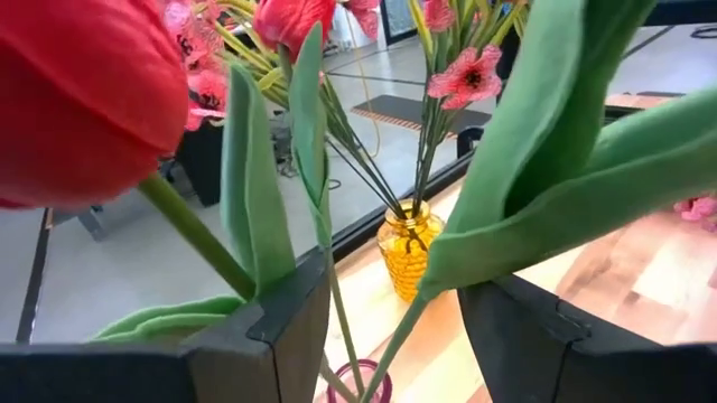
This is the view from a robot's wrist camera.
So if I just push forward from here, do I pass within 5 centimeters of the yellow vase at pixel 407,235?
no
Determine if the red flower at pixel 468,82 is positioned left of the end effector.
no
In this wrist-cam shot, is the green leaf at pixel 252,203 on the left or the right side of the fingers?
Easy: left.
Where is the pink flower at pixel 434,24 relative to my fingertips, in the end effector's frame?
Go 2.6 centimeters right, 7.9 centimeters up and 10.4 centimeters forward.
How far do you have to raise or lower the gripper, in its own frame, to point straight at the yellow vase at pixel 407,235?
Go 9.2 centimeters down.
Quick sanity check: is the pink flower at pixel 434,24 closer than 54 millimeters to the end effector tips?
no
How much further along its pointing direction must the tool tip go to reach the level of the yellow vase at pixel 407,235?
Close to 22.3 centimeters.
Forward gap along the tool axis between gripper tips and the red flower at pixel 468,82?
It's 8.4 centimeters.
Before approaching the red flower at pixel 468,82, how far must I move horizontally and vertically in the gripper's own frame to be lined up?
Aligning the claw with the red flower at pixel 468,82 in the gripper's frame takes 4.0 centimeters right and 5.2 centimeters up.
